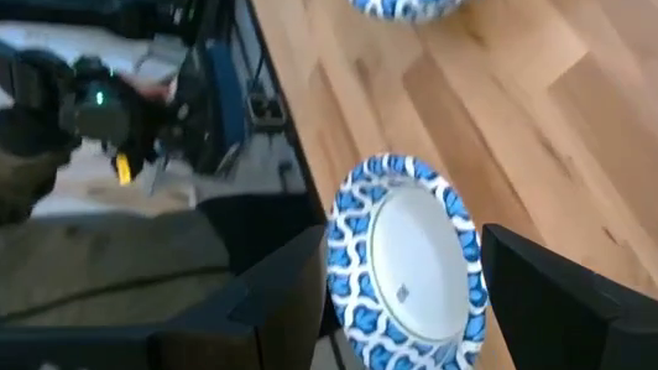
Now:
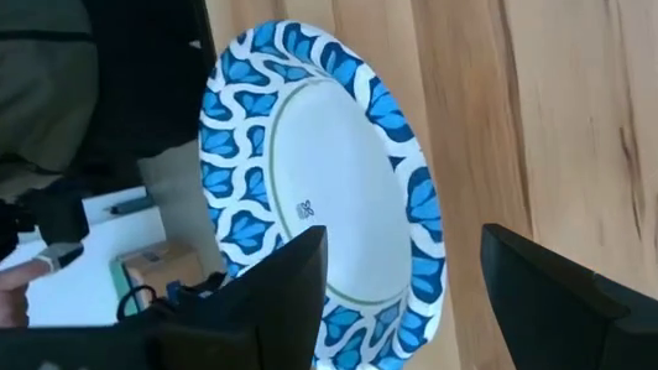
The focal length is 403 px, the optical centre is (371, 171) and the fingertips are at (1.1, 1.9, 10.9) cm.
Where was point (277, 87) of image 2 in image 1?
[369, 209]
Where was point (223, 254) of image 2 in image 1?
[351, 339]
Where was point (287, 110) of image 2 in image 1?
[377, 226]
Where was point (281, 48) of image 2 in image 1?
[368, 172]
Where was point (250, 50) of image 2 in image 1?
[351, 182]
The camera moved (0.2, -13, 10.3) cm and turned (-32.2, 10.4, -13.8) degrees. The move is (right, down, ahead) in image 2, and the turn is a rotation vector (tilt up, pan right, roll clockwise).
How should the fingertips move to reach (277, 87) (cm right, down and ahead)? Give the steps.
In image 1: (369, 209)
Lens distortion: small
Without the rotation = (369, 209) rotated by (32.2, -10.4, 13.8) degrees = (309, -45)
Shift in y = -45 − 87 = -132 px
Pixels from centre = -45 − 171 = -216 px
Depth = (focal length × move down − pixels from centre × move ahead) ÷ shift = (403 × (-13) − (-216) × 10.3) ÷ (-132) = (-5239 − (-2224.8)) ÷ (-132) = -3014.2 ÷ (-132) = 22.8 cm
Right of the camera = (x − centre x) × depth ÷ focal length = (277 − 371) × 22.8 ÷ 403 = -5.3 cm
Down from the camera = (y − centre y) × depth ÷ focal length = (87 − 171) × 22.8 ÷ 403 = -4.8 cm
From the fingertips = (right, down, depth) − fingertips = (-5.3, -4.8, 22.8) − (1.1, 1.9, 10.9) = (-6.4, -6.7, 11.9) cm
Between the fingers? no
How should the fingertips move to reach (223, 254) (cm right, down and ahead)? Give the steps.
In image 1: (351, 339)
Lens distortion: small
Without the rotation = (351, 339) rotated by (32.2, -10.4, 13.8) degrees = (267, 88)
Shift in y = 88 − 254 = -166 px
Pixels from centre = 88 − 171 = -83 px
Depth = (focal length × move down − pixels from centre × move ahead) ÷ shift = (403 × (-13) − (-83) × 10.3) ÷ (-166) = (-5239 − (-854.9)) ÷ (-166) = -4384.1 ÷ (-166) = 26.4 cm
Right of the camera = (x − centre x) × depth ÷ focal length = (223 − 371) × 26.4 ÷ 403 = -9.7 cm
Down from the camera = (y − centre y) × depth ÷ focal length = (254 − 171) × 26.4 ÷ 403 = 5.4 cm
From the fingertips = (right, down, depth) − fingertips = (-9.7, 5.4, 26.4) − (1.1, 1.9, 10.9) = (-10.8, 3.5, 15.5) cm
Between the fingers? no
